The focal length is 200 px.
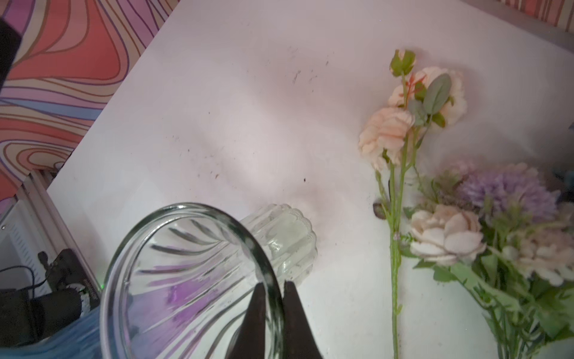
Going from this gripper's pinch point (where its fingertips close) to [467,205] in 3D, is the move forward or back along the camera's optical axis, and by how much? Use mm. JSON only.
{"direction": "forward", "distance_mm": 99}

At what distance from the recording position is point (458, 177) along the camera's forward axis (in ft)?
0.719

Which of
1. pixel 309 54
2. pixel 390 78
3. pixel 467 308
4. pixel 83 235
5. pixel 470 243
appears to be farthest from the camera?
pixel 83 235

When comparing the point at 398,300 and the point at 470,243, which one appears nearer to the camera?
the point at 470,243

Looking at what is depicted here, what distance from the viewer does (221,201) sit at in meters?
0.333

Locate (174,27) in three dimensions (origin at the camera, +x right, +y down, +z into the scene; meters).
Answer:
(-0.212, -0.290, 0.411)

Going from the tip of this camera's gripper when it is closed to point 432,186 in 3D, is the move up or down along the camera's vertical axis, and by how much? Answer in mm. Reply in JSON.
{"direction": "up", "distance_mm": 42}

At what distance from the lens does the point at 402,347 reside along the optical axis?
0.247 meters

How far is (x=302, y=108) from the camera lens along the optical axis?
31.7 centimetres

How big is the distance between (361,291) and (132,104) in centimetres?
51.8

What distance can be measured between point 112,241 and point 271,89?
15.58 inches

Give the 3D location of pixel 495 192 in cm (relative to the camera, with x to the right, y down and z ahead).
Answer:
(19.9, 1.1, 18.2)

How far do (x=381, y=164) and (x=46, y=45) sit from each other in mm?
597

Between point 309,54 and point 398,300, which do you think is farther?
point 309,54

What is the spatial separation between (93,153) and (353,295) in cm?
55.1

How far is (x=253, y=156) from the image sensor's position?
1.078ft

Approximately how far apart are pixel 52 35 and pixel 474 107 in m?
0.683

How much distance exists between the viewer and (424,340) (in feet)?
0.795

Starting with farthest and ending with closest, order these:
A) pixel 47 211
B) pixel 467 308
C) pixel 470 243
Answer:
pixel 47 211
pixel 467 308
pixel 470 243

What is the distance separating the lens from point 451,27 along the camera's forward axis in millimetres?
280

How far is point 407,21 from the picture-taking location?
295 mm

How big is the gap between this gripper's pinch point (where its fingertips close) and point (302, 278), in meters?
0.202

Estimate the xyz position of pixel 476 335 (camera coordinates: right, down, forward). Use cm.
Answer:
(23.0, 16.8, 23.1)

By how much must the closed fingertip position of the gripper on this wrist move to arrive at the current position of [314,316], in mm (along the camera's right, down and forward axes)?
(50, 126, 181)

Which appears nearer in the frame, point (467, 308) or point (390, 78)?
point (467, 308)

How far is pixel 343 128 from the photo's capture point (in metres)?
0.298

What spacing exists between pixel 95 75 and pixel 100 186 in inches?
8.98
